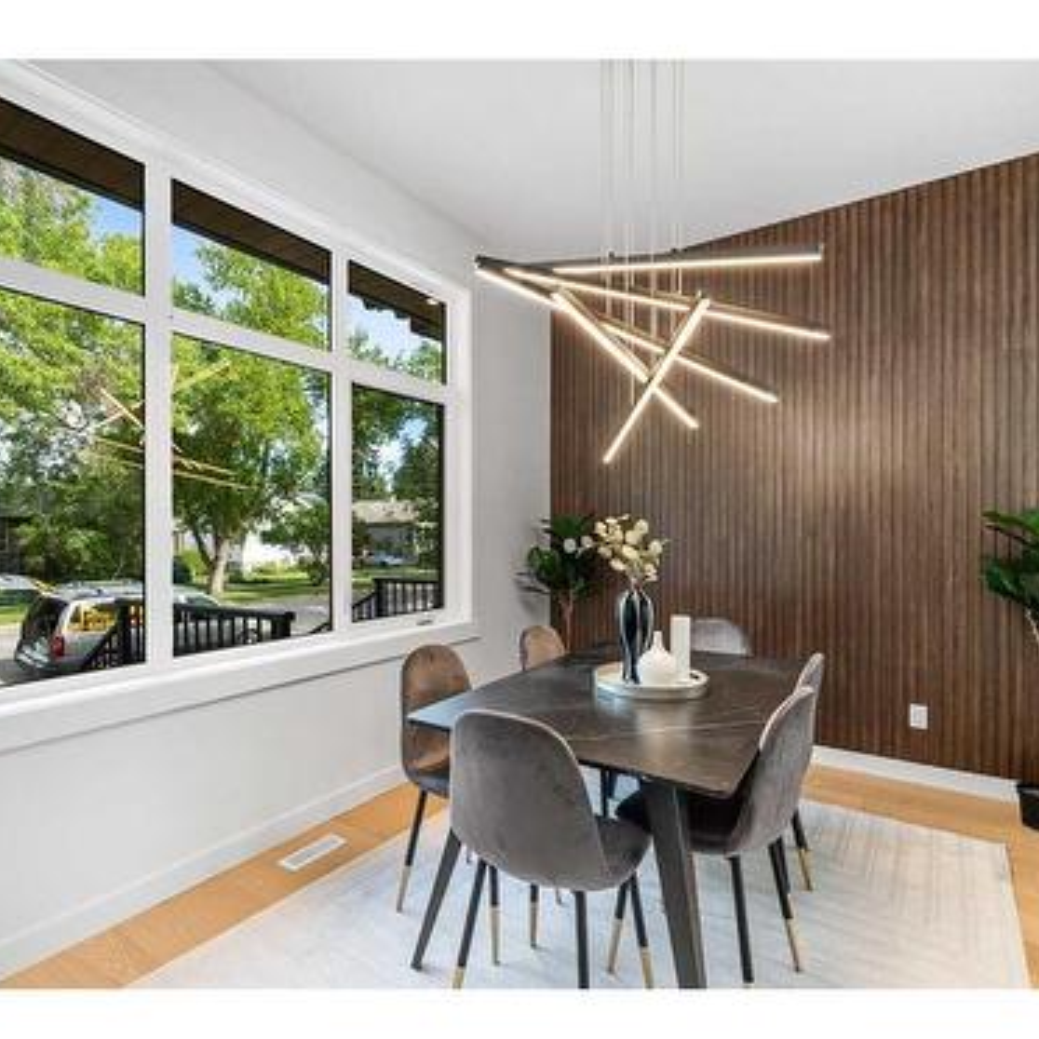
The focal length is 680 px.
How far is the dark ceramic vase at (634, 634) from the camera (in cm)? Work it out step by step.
Endpoints: (632, 585), (638, 682)
Actual size ≈ 34.5 cm
Size in pixels = √((638 - 632)² + (682 - 585)²) = 97 px
Depth = focal length × actual size / size in pixels = 680 × 34.5 / 97 = 241.9 cm
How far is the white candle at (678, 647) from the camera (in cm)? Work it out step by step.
Endpoints: (680, 614), (680, 679)
Actual size ≈ 23.6 cm
Size in pixels = 679 - 614 = 65 px
Depth = focal length × actual size / size in pixels = 680 × 23.6 / 65 = 246.9 cm
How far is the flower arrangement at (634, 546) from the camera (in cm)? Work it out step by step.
Endpoints: (592, 541), (667, 541)
Actual size ≈ 26.9 cm
Size in pixels = 667 - 592 = 75 px
Depth = focal length × actual size / size in pixels = 680 × 26.9 / 75 = 243.9 cm
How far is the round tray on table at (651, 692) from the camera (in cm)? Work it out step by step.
Endpoints: (593, 677), (707, 687)
Actual size ≈ 38.8 cm
Size in pixels = √((707 - 593)² + (687 - 677)²) = 114 px
Depth = focal length × actual size / size in pixels = 680 × 38.8 / 114 = 231.4 cm
